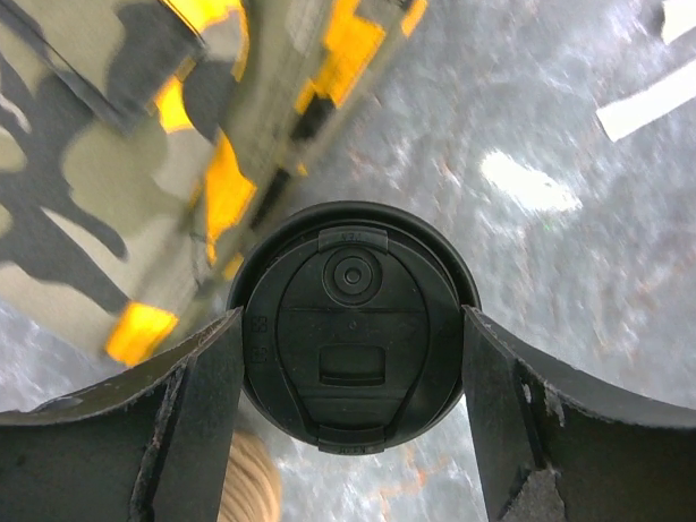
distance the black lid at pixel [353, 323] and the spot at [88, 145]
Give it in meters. Approximately 0.156 m
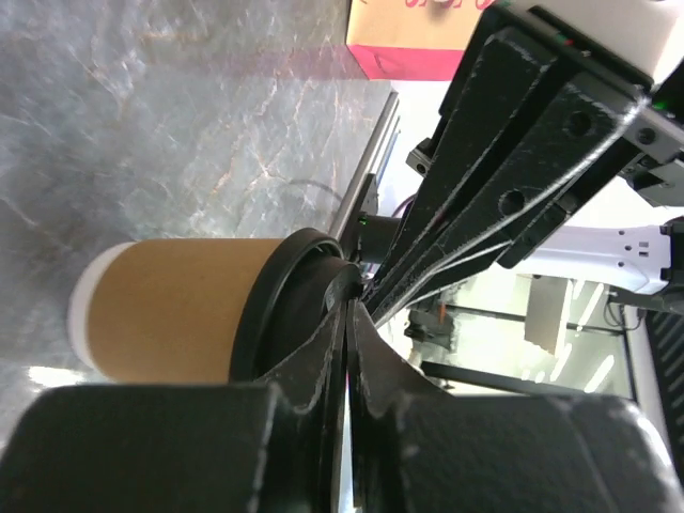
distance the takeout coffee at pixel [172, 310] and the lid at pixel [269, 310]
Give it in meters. Approximately 0.042 m
